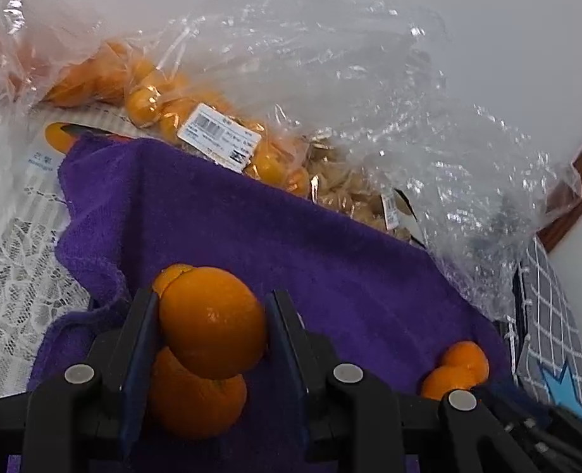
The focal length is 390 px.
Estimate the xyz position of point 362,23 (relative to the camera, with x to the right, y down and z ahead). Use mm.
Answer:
(69, -176, 293)

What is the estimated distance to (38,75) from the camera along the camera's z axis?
0.194 m

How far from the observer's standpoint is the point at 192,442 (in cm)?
14.4

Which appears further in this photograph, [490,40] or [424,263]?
[490,40]

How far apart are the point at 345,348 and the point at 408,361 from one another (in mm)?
58

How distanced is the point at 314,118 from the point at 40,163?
243 millimetres

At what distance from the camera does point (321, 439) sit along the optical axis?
71 millimetres

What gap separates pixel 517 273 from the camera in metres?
0.426

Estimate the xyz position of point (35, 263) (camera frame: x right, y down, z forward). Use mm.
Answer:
(-121, 15, 157)

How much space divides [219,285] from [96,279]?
0.050 m

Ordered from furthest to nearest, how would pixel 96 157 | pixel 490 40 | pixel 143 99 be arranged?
1. pixel 490 40
2. pixel 143 99
3. pixel 96 157

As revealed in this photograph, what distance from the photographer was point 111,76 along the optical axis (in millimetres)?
270

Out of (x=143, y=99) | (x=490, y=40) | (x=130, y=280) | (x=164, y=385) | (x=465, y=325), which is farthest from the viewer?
(x=490, y=40)

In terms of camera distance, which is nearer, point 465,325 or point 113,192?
point 113,192

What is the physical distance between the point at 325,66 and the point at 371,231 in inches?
6.37

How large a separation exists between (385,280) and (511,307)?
0.150m

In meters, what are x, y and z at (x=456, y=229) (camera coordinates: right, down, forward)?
(0.168, -0.004, 0.369)

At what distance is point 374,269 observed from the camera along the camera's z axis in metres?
0.313

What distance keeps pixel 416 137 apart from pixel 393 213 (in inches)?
3.12

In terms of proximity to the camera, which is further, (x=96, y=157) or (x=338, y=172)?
(x=338, y=172)

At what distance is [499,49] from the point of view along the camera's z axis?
1.376 ft

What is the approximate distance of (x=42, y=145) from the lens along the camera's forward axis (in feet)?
0.678

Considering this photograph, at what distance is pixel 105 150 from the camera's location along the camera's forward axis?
200 millimetres
